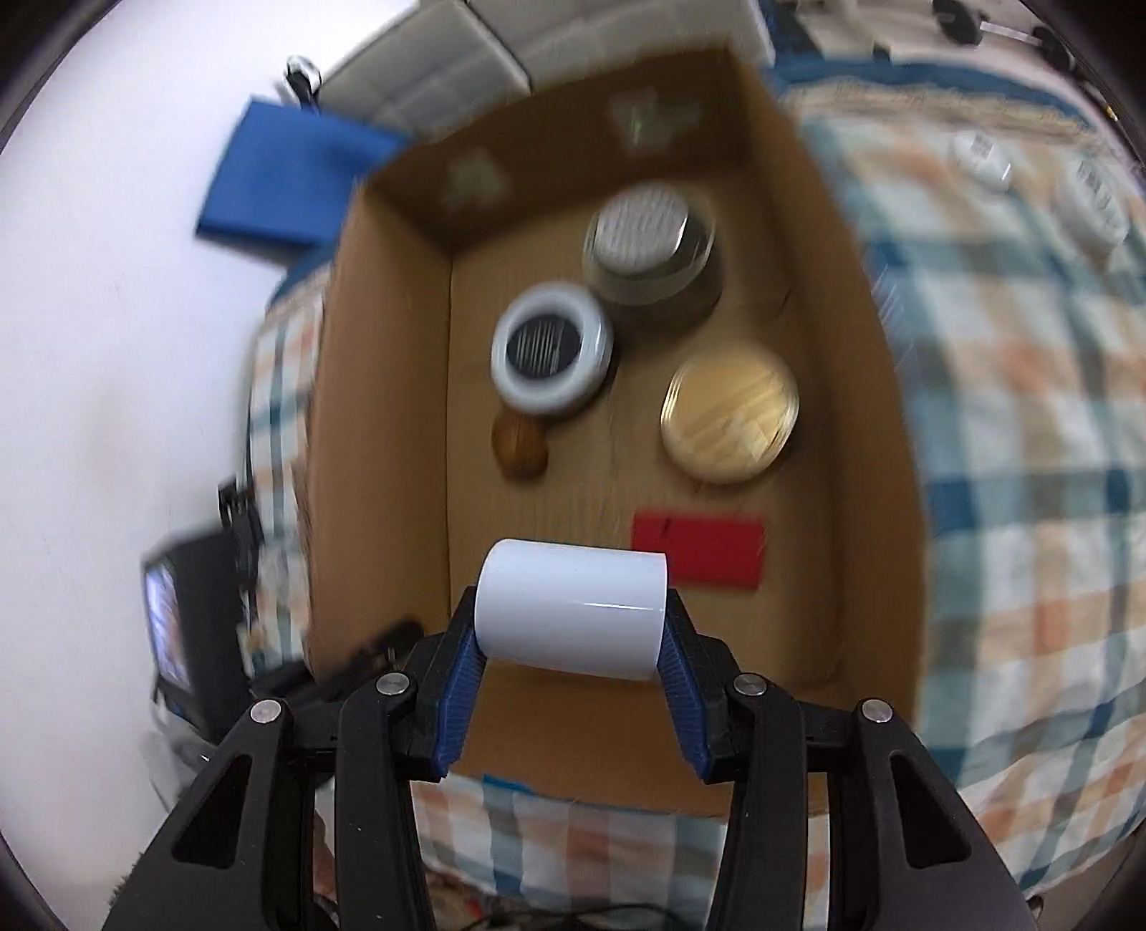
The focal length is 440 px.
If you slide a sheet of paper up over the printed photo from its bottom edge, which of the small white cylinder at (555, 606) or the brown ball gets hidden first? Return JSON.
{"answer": "the small white cylinder"}
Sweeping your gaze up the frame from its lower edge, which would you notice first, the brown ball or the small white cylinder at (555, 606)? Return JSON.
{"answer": "the small white cylinder"}
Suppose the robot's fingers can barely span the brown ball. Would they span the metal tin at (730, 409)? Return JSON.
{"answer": "no"}
